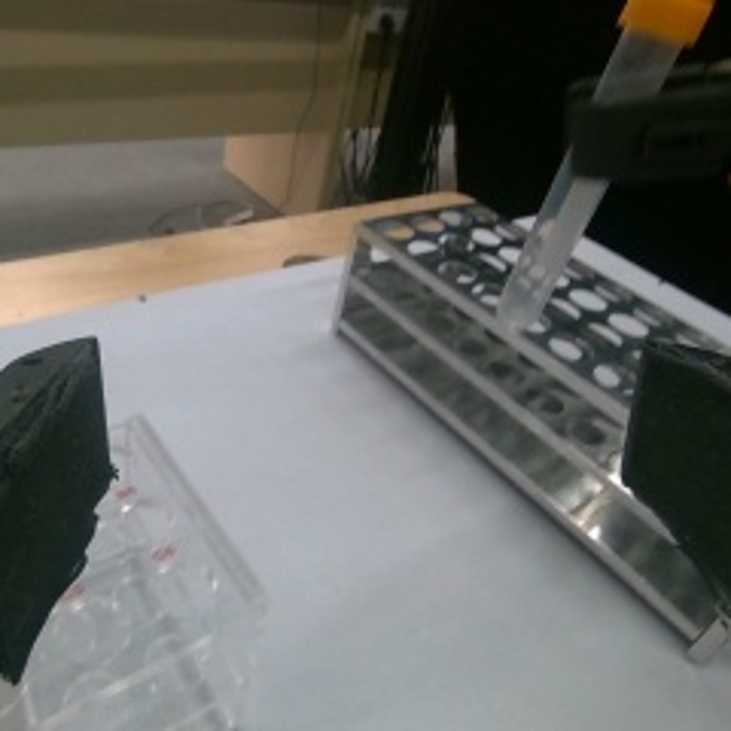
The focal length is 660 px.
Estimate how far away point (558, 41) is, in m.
1.21
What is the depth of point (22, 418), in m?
0.07
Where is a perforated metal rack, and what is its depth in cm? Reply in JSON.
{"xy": [528, 391], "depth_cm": 30.4}
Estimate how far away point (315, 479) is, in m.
0.30
